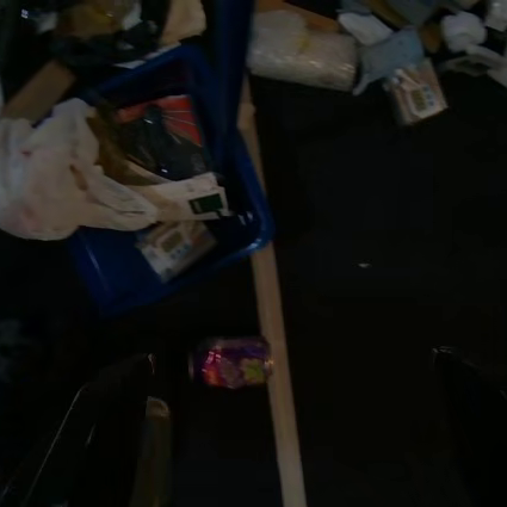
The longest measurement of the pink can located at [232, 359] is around 92 millimetres.
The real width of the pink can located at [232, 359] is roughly 56 millimetres.
